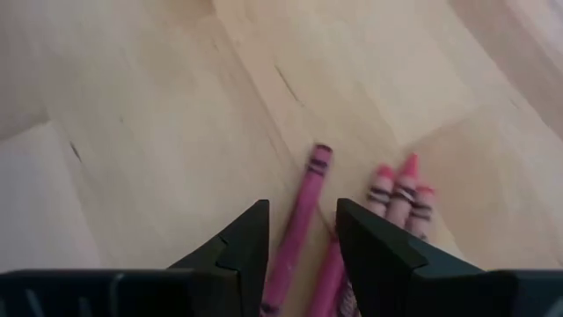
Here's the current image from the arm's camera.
For the gripper to line up with the magenta crayon at (x=325, y=296), what vertical move in the gripper's own frame is needed? [cm] A rough figure will do. Use signs: + is up. -3
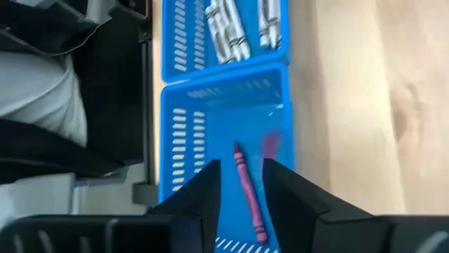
For the gripper to line up with the pink crayon at (x=245, y=180), what vertical move in the gripper's own frame is needed? [cm] A rough figure will do. Count up as positive. -6
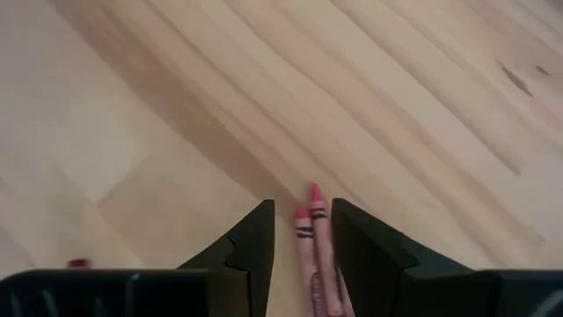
For the gripper to line up with the pink crayon at (x=315, y=303), what vertical move in the gripper's own frame is needed? [cm] A rough figure will do. Count up as positive. -8
